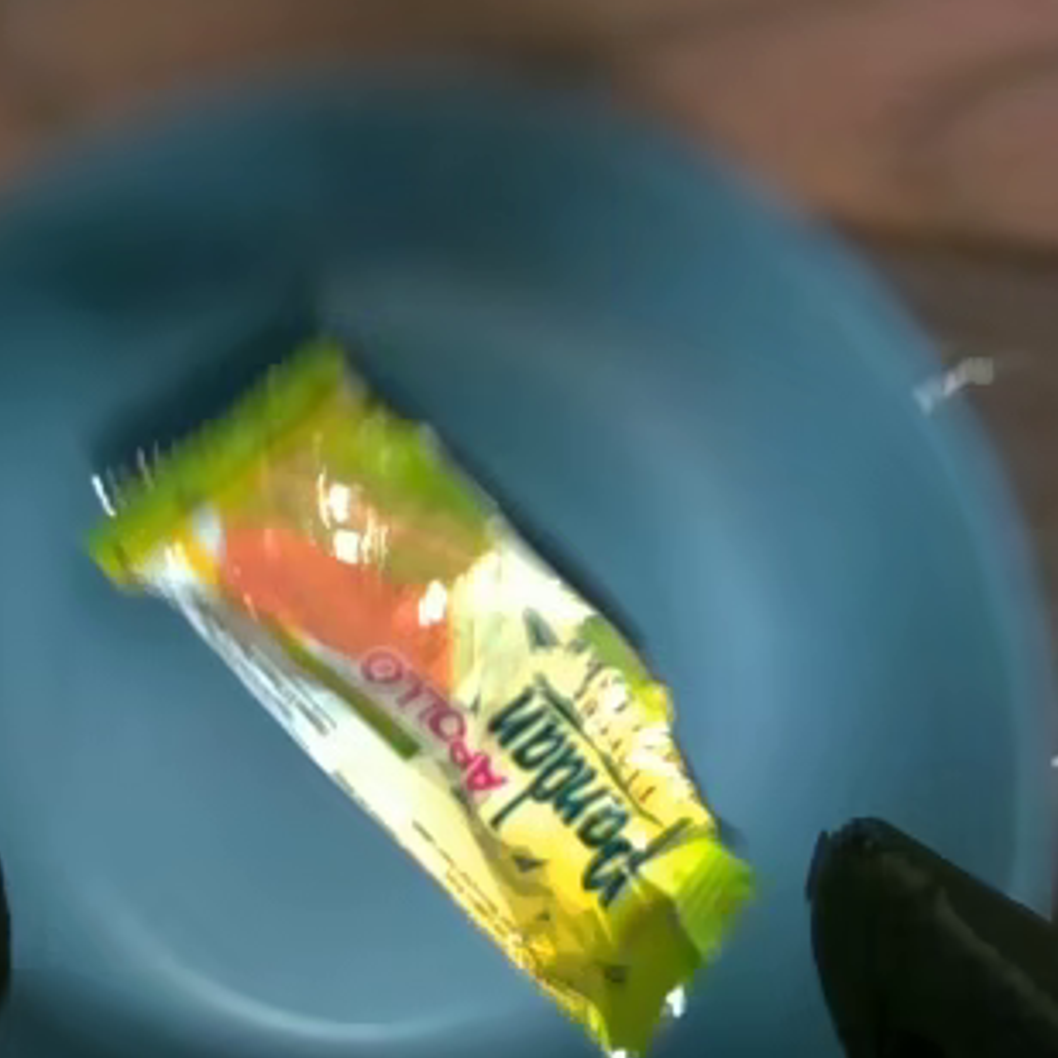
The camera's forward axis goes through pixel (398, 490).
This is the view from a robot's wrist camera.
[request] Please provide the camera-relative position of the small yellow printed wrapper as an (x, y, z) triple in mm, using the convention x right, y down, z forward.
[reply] (12, 35, 188)
